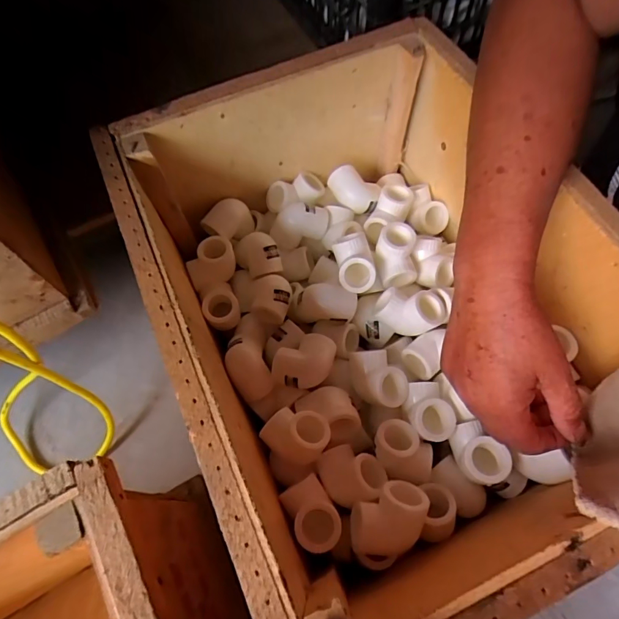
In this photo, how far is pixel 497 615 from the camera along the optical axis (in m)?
0.198

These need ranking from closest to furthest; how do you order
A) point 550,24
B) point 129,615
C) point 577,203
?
point 129,615 → point 550,24 → point 577,203

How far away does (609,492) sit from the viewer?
8.67 inches

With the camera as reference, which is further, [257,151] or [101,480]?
[257,151]

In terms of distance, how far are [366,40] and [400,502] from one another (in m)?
0.383

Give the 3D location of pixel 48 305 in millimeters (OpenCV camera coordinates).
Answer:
(-254, -4, 411)

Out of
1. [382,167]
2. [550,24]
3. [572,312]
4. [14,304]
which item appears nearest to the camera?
[550,24]

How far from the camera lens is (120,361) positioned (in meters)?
0.523

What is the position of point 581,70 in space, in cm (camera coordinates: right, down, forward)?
(17.2, -15.1, 26.8)

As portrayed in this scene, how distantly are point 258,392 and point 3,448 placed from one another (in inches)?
13.05

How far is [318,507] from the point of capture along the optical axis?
1.021 ft

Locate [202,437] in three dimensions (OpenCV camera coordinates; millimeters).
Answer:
(-60, 72, 236)

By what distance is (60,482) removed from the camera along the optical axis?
229 mm

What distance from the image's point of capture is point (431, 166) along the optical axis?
0.439 meters

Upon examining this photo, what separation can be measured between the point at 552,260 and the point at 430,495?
211 millimetres

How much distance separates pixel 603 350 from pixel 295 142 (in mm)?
330

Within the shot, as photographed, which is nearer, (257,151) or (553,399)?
(553,399)

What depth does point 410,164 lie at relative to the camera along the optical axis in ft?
1.548

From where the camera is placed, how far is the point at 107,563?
0.212 m

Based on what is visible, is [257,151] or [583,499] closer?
[583,499]

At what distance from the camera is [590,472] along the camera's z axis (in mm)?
257

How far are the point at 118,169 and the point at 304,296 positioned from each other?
0.193 meters

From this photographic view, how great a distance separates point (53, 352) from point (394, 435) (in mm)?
418
